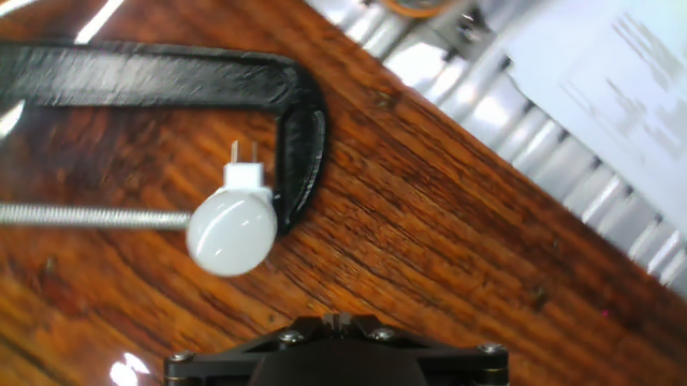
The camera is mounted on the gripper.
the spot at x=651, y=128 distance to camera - 42 centimetres
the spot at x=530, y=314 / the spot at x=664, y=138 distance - 19 centimetres
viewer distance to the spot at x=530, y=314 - 42 centimetres
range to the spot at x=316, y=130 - 38 centimetres
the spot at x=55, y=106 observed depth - 37 centimetres
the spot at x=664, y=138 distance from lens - 42 centimetres
